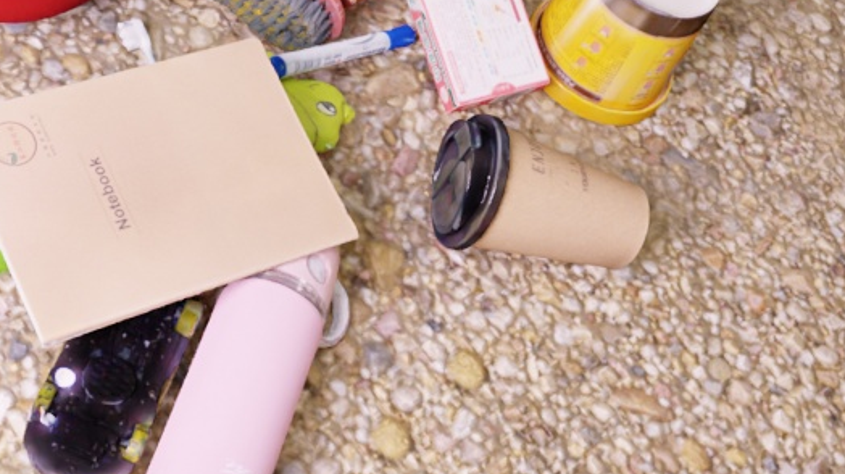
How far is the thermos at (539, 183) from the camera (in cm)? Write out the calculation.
Edges: (431, 179), (650, 205)
Actual size across the view ≈ 14.7 cm
Apparent size = √((650 - 431)² + (205 - 179)²) = 221 px
Focal length ≈ 1480 px
Depth = focal length × actual size / apparent size = 1480 × 14.7 / 221 = 98.4 cm
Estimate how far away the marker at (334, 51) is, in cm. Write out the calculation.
Edges: (273, 69), (416, 34)
Actual size across the view ≈ 10.2 cm
Apparent size = √((416 - 273)² + (69 - 34)²) = 147 px
Depth = focal length × actual size / apparent size = 1480 × 10.2 / 147 = 102.7 cm
